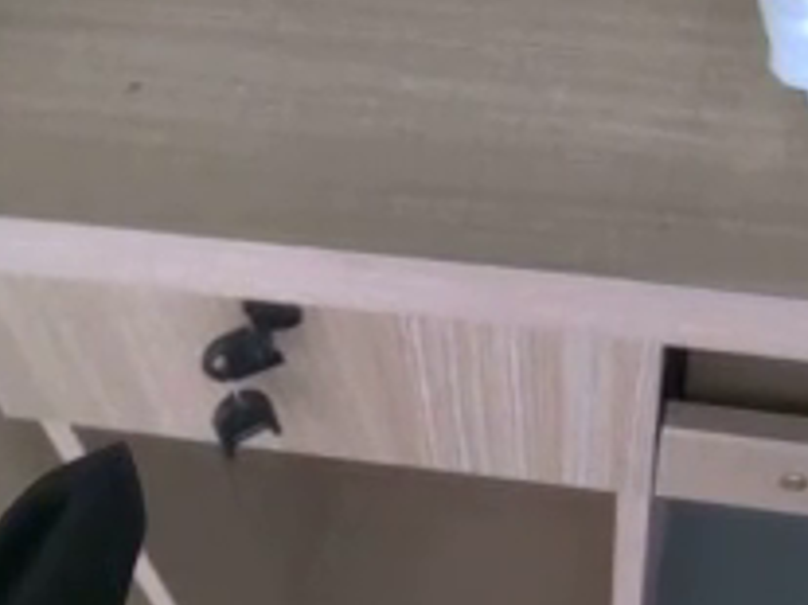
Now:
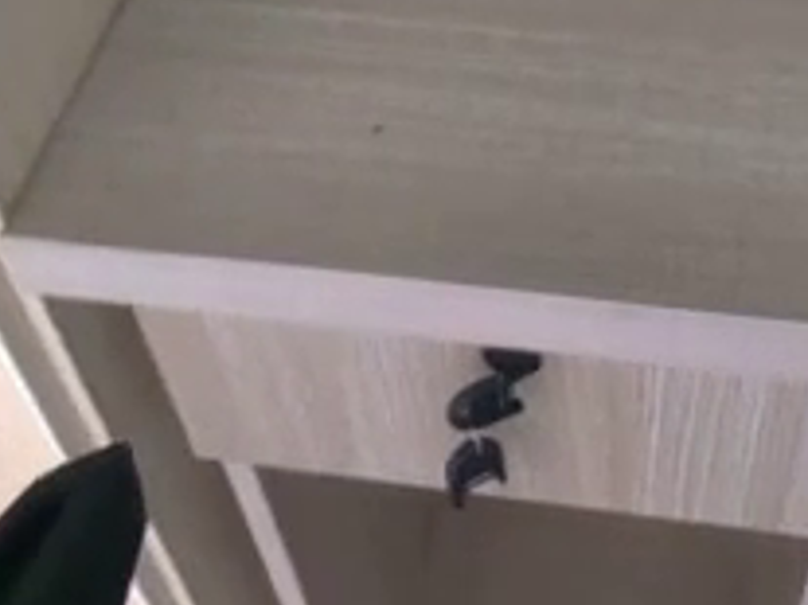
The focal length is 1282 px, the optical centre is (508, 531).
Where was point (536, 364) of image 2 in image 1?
[296, 317]
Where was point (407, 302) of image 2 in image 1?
[150, 254]
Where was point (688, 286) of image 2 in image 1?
[416, 235]
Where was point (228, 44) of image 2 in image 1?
out of view
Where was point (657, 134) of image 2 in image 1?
[404, 89]
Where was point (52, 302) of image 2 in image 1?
out of view
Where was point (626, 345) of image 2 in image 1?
[363, 294]
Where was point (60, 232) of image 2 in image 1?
out of view
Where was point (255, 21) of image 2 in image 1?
out of view
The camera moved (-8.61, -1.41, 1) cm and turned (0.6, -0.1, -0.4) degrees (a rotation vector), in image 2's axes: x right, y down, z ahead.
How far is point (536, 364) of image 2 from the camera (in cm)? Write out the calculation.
In image 1: (296, 317)
Lens distortion: small
Without the rotation = (296, 317) rotated by (-0.6, 0.1, 0.4) degrees = (300, 329)
Parallax in x = 300 − 536 = -236 px
Pixels from centre = 300 − 508 = -208 px
Depth = (focal length × move right − pixels from centre × move ahead) ÷ parallax = (1282 × (-8.61) − (-208) × 1) ÷ (-236) = (-11038.02 − (-208)) ÷ (-236) = -10830.02 ÷ (-236) = 45.9 cm
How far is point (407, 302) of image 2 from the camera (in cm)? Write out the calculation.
In image 1: (150, 254)
Lens distortion: small
Without the rotation = (150, 254) rotated by (-0.6, 0.1, 0.4) degrees = (155, 266)
Parallax in x = 155 − 407 = -252 px
Pixels from centre = 155 − 508 = -353 px
Depth = (focal length × move right − pixels from centre × move ahead) ÷ parallax = (1282 × (-8.61) − (-353) × 1) ÷ (-252) = (-11038.02 − (-353)) ÷ (-252) = -10685.02 ÷ (-252) = 42.4 cm
